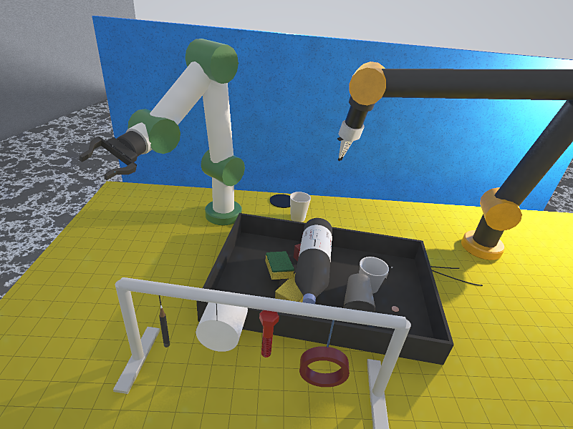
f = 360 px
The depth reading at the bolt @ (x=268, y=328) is 0.657 m.
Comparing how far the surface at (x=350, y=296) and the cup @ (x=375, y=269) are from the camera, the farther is the cup @ (x=375, y=269).
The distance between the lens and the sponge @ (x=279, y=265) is 0.985 m.
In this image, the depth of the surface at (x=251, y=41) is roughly 1.313 m.
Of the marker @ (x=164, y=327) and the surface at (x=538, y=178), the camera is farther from the surface at (x=538, y=178).
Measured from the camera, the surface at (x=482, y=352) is 0.886 m away.
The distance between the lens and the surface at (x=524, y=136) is 1.521 m.
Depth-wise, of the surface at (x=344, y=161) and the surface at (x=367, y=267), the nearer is the surface at (x=367, y=267).
